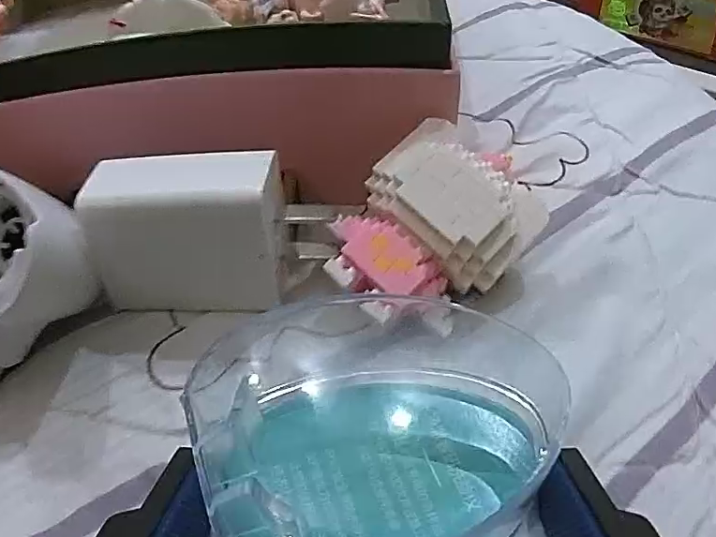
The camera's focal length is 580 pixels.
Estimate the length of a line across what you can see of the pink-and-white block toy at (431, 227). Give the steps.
Physical span ≈ 4.2 cm
Edge pixels: (369, 177), (497, 280)
Span in the image = √((497 - 369)² + (280 - 177)²) = 164 px
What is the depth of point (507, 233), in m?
0.139
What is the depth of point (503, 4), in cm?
28.7
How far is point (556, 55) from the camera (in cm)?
24.3
